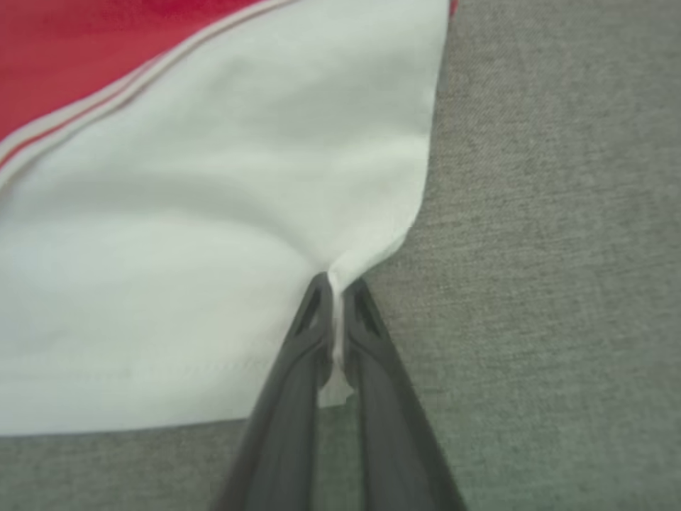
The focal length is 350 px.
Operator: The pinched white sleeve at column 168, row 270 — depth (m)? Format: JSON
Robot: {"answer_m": 0.09}
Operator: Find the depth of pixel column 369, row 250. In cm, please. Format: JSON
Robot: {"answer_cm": 9}
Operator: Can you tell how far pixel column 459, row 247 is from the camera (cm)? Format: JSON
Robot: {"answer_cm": 9}
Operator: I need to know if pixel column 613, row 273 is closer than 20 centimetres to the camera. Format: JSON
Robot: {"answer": true}
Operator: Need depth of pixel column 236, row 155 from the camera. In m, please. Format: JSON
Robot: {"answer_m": 0.09}
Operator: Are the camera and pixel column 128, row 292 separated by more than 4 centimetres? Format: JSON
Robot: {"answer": true}
